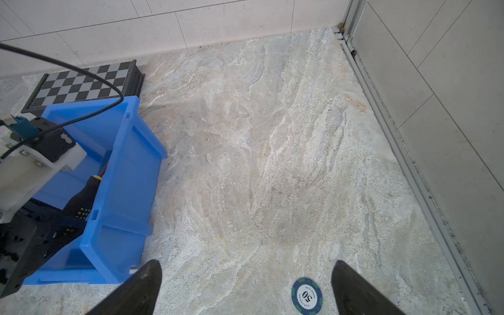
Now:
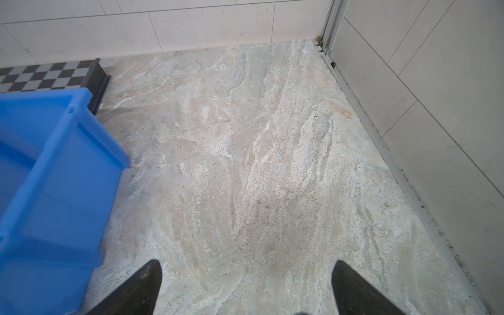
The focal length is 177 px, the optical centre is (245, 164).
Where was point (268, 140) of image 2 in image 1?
[283, 134]
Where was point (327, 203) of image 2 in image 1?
[334, 192]
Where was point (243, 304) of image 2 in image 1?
[258, 268]
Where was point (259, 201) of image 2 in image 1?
[273, 188]
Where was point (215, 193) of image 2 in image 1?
[236, 180]
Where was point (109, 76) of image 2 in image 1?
[144, 75]
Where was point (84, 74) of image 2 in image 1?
[125, 75]
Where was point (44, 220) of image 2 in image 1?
[115, 198]
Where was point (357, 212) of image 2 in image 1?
[361, 200]
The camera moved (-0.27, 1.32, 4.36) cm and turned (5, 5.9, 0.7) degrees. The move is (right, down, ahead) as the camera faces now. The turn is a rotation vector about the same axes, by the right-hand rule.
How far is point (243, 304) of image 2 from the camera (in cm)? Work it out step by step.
Same point in image 1: (258, 268)
Lens distortion: small, but non-square pixels can throw off triangulation
Estimated depth: about 20.1 cm
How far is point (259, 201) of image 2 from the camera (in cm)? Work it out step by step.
Same point in image 1: (273, 188)
Lens distortion: small
Without the rotation = (273, 188) rotated by (-5, -5.9, -0.7) degrees = (255, 203)
Disparity in x = 255 - 259 = -4 px, too small to triangulate
Estimated depth: about 25.9 cm
